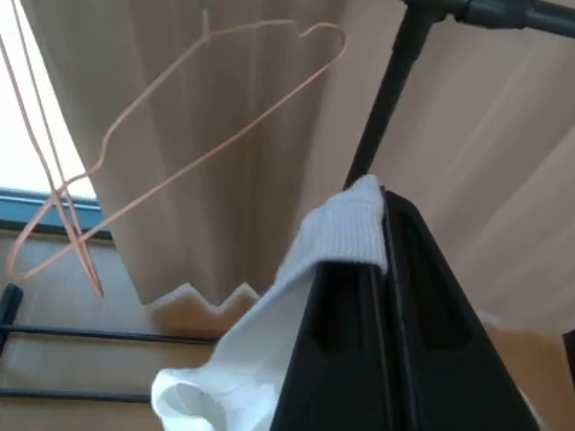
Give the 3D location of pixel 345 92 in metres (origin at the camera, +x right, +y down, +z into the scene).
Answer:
(0.085, -0.175, 0.658)

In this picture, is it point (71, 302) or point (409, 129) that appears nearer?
point (409, 129)

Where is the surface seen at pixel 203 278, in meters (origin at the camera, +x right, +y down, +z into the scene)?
(-0.221, 0.171, 1.271)

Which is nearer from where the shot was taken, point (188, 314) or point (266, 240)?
point (266, 240)

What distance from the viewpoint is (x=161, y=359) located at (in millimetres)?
1340

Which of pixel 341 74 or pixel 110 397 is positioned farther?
pixel 110 397

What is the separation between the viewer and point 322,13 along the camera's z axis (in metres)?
0.557

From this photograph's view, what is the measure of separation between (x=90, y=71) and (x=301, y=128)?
317mm

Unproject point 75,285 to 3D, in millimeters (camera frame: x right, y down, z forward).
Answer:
(-612, 206, 1413)

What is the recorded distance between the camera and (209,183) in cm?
90.5

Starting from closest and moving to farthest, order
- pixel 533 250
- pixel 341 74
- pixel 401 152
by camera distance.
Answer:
pixel 341 74, pixel 401 152, pixel 533 250

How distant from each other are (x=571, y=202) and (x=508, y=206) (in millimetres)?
119

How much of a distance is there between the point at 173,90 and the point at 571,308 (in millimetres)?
1291

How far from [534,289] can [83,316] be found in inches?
50.56

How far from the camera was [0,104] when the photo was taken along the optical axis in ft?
3.782

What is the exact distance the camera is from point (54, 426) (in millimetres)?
1228

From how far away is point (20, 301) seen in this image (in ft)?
4.497

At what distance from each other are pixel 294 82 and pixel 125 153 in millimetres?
364

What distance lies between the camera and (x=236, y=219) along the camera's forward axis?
1.065m

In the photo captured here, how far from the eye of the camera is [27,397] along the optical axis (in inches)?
49.43

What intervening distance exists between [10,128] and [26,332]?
550 mm

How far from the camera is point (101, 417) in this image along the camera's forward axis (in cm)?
125.2

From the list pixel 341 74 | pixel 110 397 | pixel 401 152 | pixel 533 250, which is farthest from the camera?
pixel 110 397
